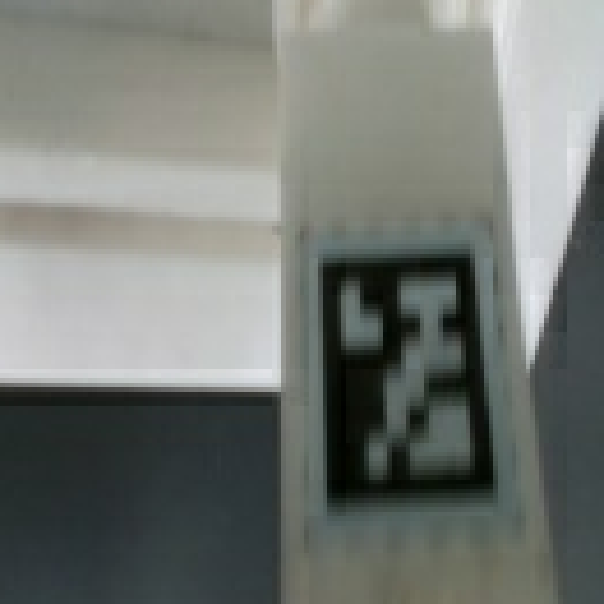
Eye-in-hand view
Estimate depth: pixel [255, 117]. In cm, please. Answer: 14.1 cm
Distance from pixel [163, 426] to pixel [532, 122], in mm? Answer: 111 mm
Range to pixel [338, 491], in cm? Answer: 8.4 cm
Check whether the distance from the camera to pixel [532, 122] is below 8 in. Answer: Yes
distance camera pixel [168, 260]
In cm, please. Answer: 14.1 cm
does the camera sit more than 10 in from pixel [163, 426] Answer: No
